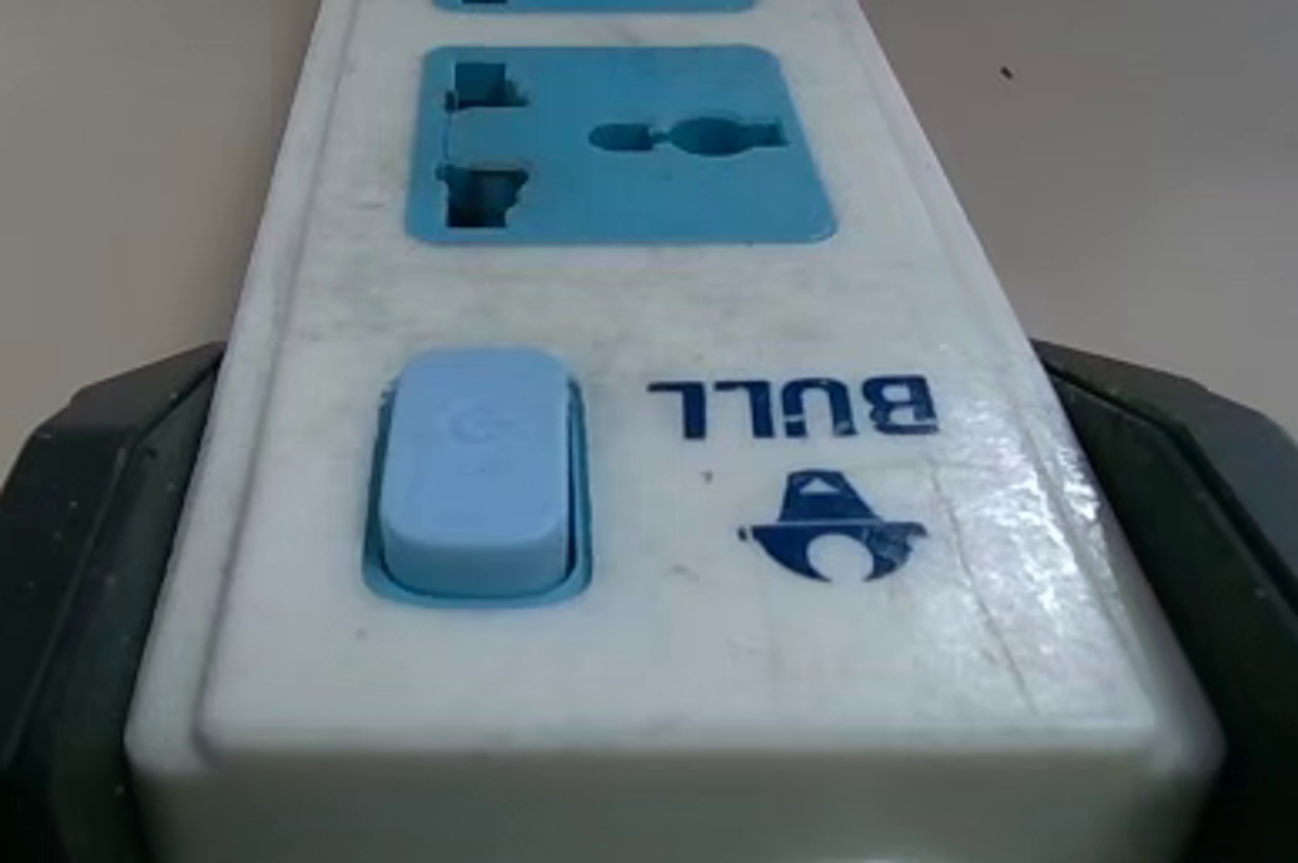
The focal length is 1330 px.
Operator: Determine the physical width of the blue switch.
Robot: 11mm.
